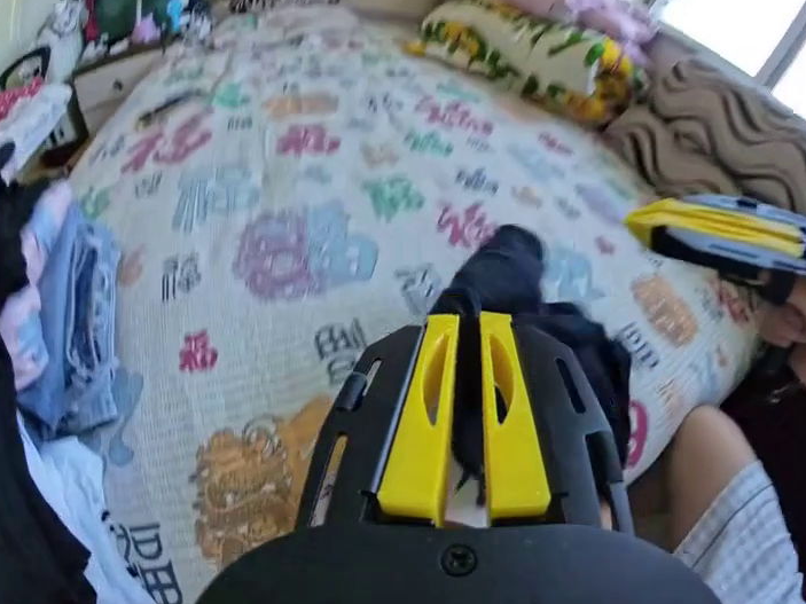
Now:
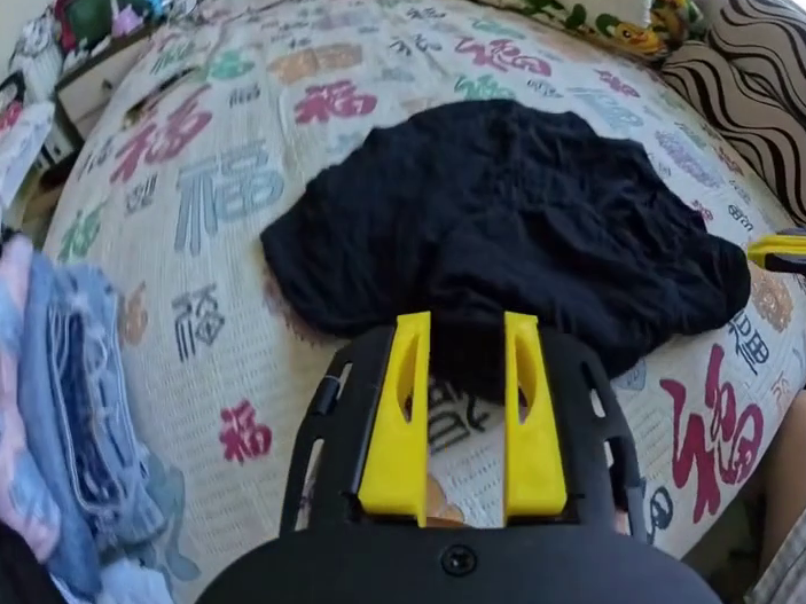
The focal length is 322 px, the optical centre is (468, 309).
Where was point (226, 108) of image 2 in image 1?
[224, 130]
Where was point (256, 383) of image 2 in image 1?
[217, 325]
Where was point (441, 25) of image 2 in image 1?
[410, 85]
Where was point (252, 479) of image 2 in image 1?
[196, 389]
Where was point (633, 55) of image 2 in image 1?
[580, 120]
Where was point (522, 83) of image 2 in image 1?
[462, 140]
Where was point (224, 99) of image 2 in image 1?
[223, 123]
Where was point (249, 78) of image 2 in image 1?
[245, 110]
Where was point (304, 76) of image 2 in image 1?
[289, 115]
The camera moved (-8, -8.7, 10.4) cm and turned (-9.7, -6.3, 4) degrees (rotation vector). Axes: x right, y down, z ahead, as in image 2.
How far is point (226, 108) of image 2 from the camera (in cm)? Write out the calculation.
Match in image 1: (224, 130)
Lens distortion: too large to triangulate
Estimated depth ≈ 40.2 cm
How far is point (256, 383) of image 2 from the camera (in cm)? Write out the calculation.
Match in image 1: (217, 325)
Lens distortion: too large to triangulate
Estimated depth ≈ 24.9 cm
